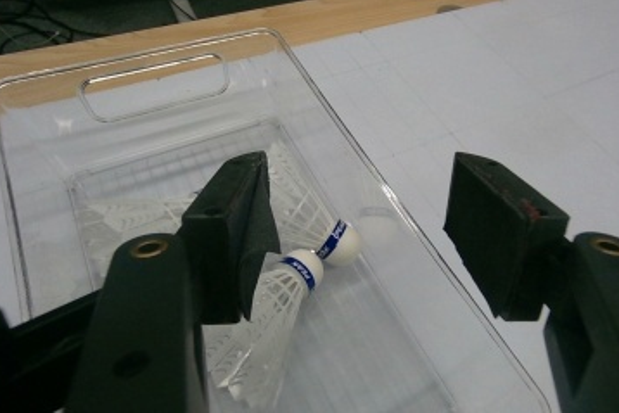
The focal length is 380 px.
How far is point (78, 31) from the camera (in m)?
1.329
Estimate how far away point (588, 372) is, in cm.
6.3
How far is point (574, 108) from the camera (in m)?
0.359
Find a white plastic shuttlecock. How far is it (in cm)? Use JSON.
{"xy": [248, 344], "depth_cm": 20.1}
